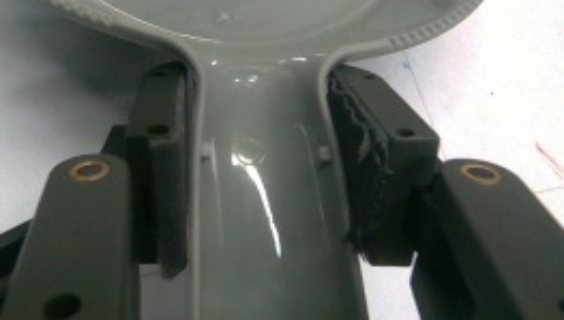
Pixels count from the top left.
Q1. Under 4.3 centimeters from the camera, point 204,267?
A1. no

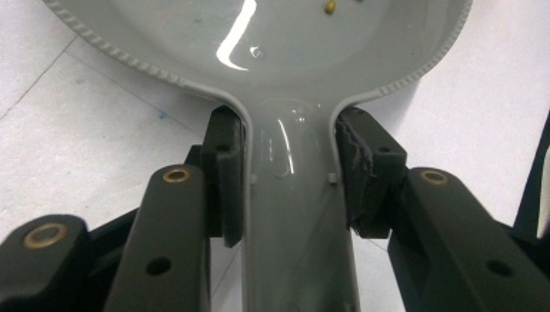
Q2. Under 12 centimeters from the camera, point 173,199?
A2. yes

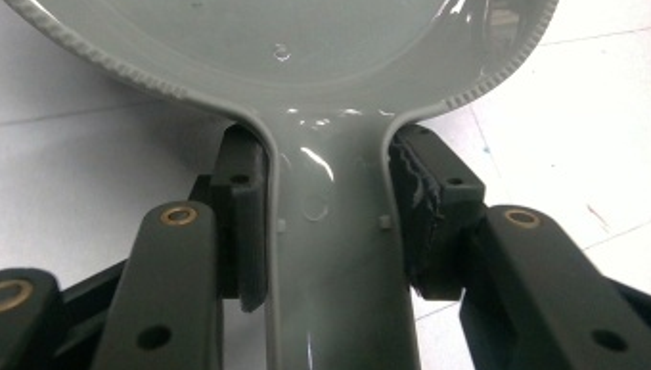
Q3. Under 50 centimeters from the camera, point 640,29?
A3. yes

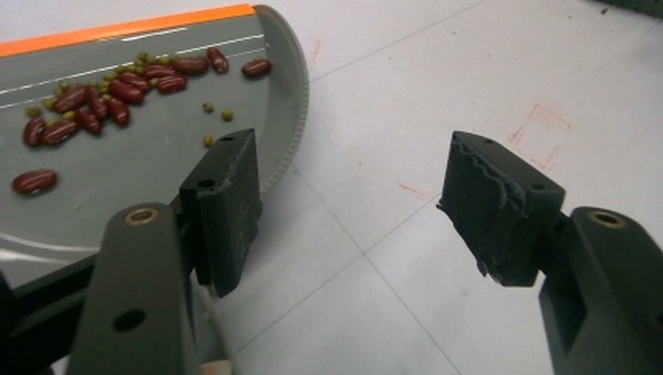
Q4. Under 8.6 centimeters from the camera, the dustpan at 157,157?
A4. no

